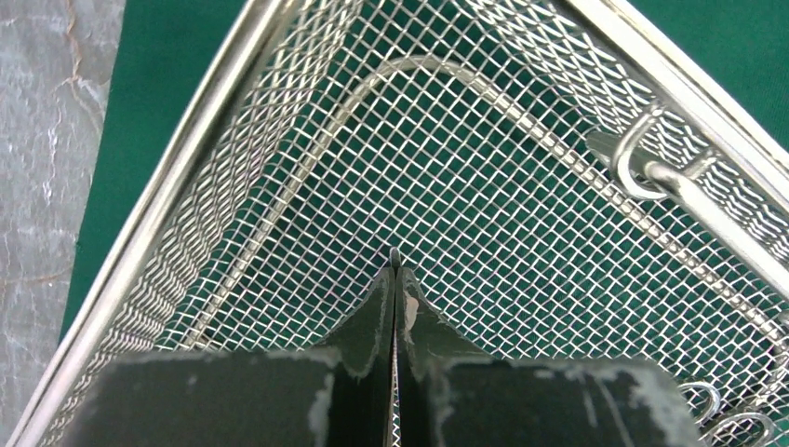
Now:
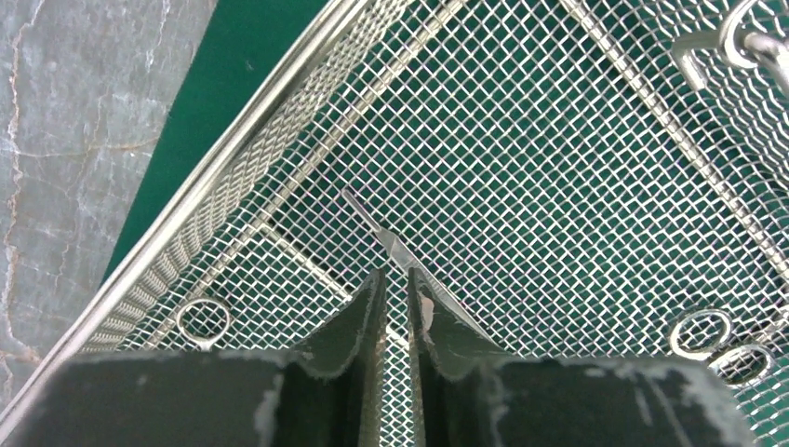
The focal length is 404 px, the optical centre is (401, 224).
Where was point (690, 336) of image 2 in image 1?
hidden
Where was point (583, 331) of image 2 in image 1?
hidden
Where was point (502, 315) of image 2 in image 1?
hidden
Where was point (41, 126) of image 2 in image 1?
out of view
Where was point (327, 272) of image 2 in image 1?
hidden
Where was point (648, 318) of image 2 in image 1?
hidden
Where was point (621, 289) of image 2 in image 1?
hidden
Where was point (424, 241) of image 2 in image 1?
hidden
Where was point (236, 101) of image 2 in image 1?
hidden
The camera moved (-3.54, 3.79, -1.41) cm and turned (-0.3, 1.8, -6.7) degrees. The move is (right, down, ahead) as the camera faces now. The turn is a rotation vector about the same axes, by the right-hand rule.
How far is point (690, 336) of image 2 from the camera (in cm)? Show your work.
Match in image 1: hidden, so can't triangulate
Estimated depth ~ 19.0 cm
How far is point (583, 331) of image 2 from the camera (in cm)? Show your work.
Match in image 1: hidden, so can't triangulate
Estimated depth ~ 19.3 cm
